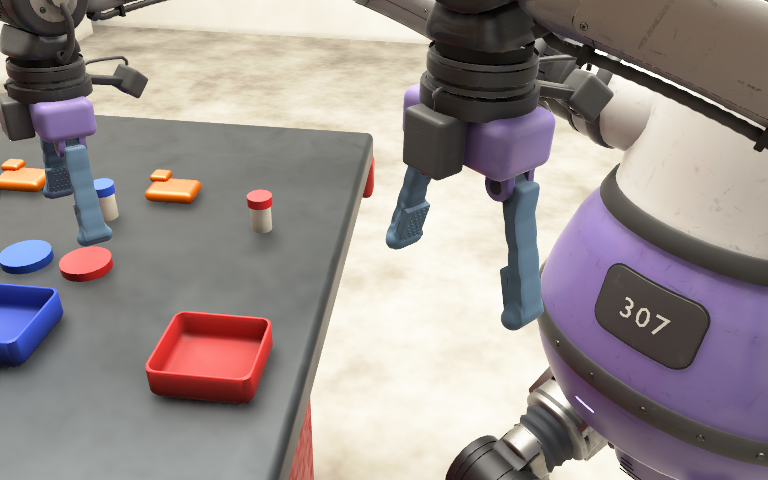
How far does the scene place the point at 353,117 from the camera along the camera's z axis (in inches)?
127.94

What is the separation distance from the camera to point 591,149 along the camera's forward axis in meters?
3.007

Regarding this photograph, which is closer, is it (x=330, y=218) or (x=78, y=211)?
(x=78, y=211)

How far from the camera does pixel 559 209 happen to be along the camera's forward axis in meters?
2.521

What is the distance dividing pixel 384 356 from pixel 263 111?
187.9 centimetres

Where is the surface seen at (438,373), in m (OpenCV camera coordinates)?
(0.147, 0.360, 1.745)

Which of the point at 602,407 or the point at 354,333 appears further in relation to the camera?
the point at 354,333

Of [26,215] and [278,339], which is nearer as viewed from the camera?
[278,339]

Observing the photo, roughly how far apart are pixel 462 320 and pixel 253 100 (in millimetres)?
1989

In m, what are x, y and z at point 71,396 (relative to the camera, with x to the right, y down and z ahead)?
(-0.261, 0.131, 0.541)

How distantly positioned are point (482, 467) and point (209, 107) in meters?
2.691

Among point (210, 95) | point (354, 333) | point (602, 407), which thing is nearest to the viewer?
point (602, 407)

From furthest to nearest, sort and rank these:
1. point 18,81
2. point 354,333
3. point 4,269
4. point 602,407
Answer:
1. point 354,333
2. point 602,407
3. point 4,269
4. point 18,81

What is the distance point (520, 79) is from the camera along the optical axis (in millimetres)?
351

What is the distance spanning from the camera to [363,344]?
1.834 metres

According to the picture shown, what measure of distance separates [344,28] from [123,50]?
1425 mm

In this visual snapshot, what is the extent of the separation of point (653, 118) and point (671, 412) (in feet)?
1.008

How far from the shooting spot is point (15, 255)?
0.693 metres

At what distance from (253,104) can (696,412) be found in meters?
3.001

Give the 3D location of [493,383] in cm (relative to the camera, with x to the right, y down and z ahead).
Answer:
(29.1, 38.1, 172.0)

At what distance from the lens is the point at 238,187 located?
0.857 metres

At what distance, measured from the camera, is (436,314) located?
1.956 m

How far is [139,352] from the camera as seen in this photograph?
1.927 feet
